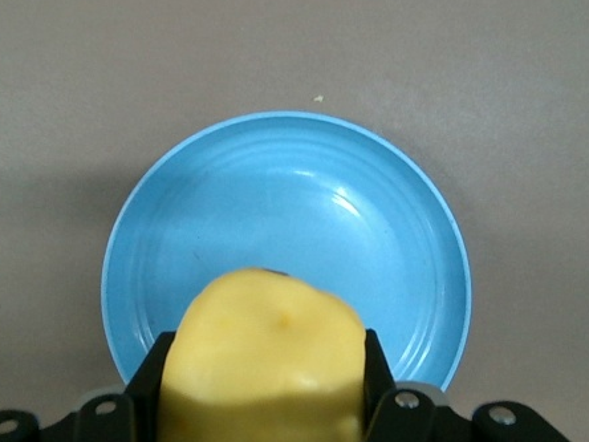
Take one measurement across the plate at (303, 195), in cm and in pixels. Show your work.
Real size ≈ 18.9 cm
Opposite edges: (109, 244), (464, 252)
Size in the image = sqrt((464 - 109)^2 + (252 - 244)^2) = 355 px
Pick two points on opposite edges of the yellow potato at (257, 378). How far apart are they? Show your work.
Real size ≈ 5.2 cm
Opposite edges: (164, 374), (361, 383)
Size in the image = sqrt((361 - 164)^2 + (383 - 374)^2) = 197 px
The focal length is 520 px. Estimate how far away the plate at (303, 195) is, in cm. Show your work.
Depth = focal length * real size / size in the image = 520 * 18.9 / 355 = 27.7 cm
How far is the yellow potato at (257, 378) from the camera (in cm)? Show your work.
Depth = focal length * real size / size in the image = 520 * 5.2 / 197 = 13.7 cm
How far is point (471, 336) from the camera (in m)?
0.292
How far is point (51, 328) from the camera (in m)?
0.304
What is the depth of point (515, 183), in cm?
29.0
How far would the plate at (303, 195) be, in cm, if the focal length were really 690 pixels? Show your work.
Depth = focal length * real size / size in the image = 690 * 18.9 / 355 = 36.7 cm
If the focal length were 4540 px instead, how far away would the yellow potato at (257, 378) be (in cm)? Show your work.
Depth = focal length * real size / size in the image = 4540 * 5.2 / 197 = 119.8 cm
